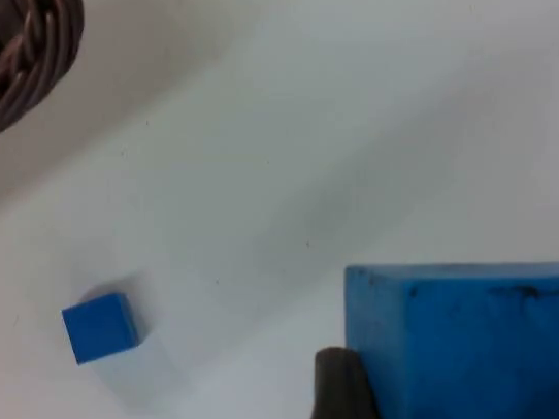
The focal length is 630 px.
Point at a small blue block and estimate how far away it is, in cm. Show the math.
Location: (100, 328)
Opposite edges: (69, 337), (133, 317)
Span in pixels = sqrt((133 - 69)^2 + (337 - 317)^2) = 67 px
Physical span: about 3.2 cm
Distance from the camera = focal length * physical span / span in pixels = 630 * 3.2 / 67 = 30.1 cm
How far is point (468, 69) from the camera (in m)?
0.362
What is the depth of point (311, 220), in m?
0.348
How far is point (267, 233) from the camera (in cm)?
34.7
